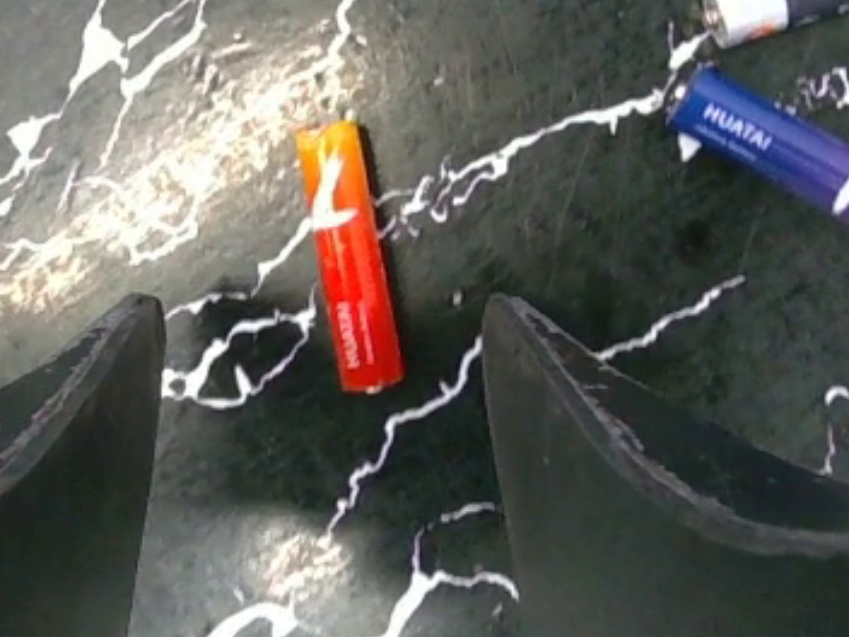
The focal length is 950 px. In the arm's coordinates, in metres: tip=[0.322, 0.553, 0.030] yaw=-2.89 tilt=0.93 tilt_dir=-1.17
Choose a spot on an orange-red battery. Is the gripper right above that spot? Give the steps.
Orange-red battery: at (358, 297)
Where the gripper would land: (329, 320)
Error right in the picture ≈ 0.005 m
Error up in the picture ≈ 0.004 m
Picture right, in the arm's axes = (cos(yaw), sin(yaw)) = (cos(-2.89), sin(-2.89)) = (-0.969, -0.249)
Picture up, in the arm's axes = (-sin(yaw), cos(yaw)) = (0.249, -0.969)
Move = error right * picture right + error up * picture up = 0.005 * (-0.969, -0.249) + 0.004 * (0.249, -0.969) = (-0.004, -0.005) m
New position = tip + move = (0.322, 0.553) + (-0.004, -0.005) = (0.318, 0.548) m
Length of the move = sqrt((-0.004)^2 + (-0.005)^2) = 0.006 m
Lined up (within 0.02 m)? 0.006 < 0.02, so yes
